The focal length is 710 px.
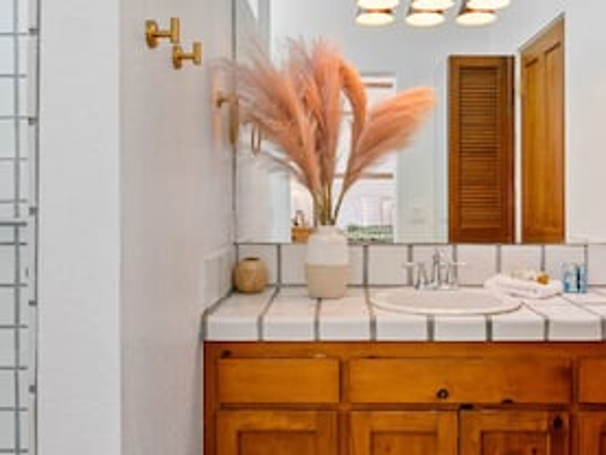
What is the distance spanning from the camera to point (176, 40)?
5.09 ft

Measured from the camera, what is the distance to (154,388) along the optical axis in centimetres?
153

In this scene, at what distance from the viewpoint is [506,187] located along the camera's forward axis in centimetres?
266

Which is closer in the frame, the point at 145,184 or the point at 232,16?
the point at 145,184

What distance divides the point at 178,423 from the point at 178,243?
0.44 metres

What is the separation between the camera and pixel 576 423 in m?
2.08

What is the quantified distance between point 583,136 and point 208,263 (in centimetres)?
146

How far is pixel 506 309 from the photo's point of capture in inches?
85.7

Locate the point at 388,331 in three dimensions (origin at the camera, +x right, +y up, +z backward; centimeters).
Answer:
(25, -30, -208)

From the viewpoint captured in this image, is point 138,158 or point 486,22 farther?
point 486,22

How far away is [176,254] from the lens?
5.77ft

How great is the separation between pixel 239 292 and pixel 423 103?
3.06 ft

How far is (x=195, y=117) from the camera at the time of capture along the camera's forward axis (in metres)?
2.01

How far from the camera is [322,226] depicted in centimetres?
242

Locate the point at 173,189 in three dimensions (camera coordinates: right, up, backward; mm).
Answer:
(-309, 94, -1721)

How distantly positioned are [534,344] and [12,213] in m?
1.75

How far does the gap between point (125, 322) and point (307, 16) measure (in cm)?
171

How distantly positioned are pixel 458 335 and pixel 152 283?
977 millimetres

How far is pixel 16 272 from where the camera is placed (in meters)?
2.45

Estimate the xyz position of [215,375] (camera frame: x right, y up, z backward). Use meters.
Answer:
(-0.26, -0.43, -2.12)
